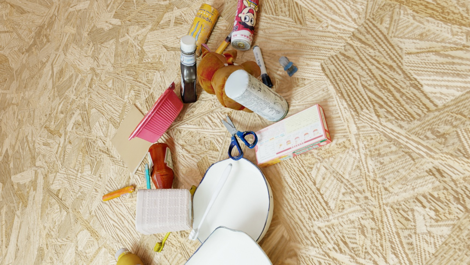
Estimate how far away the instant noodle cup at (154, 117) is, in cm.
90.3
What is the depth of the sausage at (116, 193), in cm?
101.4
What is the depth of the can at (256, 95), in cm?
67.5
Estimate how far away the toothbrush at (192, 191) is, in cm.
82.0
